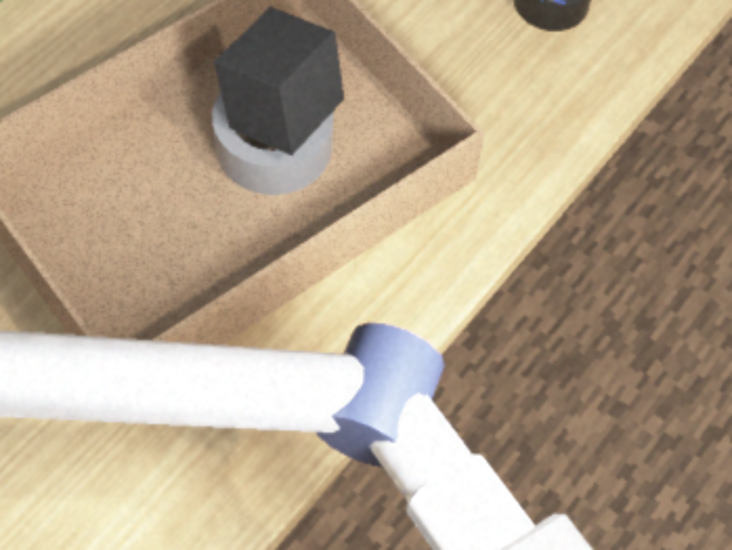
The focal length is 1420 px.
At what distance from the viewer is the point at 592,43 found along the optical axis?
1375 millimetres

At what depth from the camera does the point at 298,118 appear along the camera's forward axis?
1199 mm

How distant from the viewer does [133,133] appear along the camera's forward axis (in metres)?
1.303

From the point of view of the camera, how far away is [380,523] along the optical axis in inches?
79.51

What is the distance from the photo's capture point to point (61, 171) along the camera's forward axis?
128.0cm

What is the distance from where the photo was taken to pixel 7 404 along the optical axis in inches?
32.14

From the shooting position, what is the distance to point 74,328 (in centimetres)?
115.7

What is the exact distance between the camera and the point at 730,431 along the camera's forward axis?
2.106 meters

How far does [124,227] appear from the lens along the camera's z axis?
1.254 m
